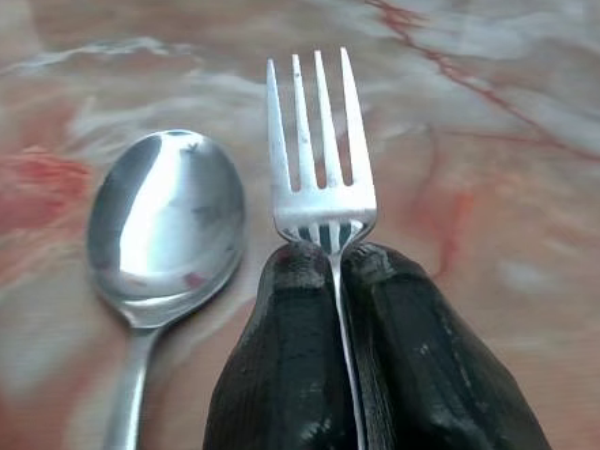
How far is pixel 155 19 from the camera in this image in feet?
0.858

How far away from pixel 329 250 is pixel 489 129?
9.7 centimetres

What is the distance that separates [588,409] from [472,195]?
0.068 m

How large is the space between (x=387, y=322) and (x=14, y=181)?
13.6 cm

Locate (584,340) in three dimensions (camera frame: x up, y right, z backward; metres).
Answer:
(-0.026, 0.063, -0.124)

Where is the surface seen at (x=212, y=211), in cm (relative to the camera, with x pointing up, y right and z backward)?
(0.3, -2.0, -12.5)

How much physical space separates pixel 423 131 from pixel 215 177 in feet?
0.289

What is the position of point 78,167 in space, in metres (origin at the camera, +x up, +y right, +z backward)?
(0.018, -0.069, -0.167)

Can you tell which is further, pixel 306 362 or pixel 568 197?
pixel 568 197

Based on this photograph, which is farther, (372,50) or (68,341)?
(372,50)

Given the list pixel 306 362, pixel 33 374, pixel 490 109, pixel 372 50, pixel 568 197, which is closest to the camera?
pixel 306 362

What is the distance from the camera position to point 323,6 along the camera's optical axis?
27.9cm

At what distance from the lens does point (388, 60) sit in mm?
232

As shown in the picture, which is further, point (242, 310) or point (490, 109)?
point (490, 109)

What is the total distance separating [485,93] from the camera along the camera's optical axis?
0.697 feet

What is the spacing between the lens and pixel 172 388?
0.109m

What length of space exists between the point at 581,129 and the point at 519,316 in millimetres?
97

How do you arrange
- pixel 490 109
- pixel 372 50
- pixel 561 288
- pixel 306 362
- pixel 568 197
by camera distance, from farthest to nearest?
pixel 372 50
pixel 490 109
pixel 568 197
pixel 561 288
pixel 306 362

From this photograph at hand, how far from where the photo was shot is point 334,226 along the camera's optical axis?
12.7 cm

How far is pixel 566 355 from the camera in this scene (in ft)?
0.398

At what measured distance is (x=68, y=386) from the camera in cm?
10.9

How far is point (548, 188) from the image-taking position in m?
0.167

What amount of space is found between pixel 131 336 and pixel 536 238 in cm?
10.7
